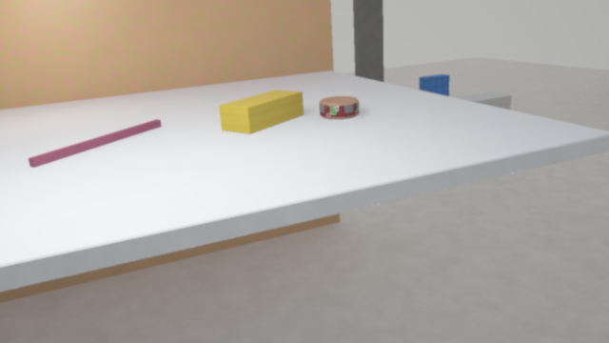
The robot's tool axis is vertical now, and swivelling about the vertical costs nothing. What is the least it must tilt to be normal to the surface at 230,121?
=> 90°
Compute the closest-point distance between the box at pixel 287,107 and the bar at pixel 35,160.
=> 159 millimeters
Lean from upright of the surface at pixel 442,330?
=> 90°
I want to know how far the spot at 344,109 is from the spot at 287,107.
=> 120 millimeters
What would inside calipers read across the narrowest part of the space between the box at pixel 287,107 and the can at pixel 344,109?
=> 38 millimeters
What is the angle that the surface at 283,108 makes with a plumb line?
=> 0°
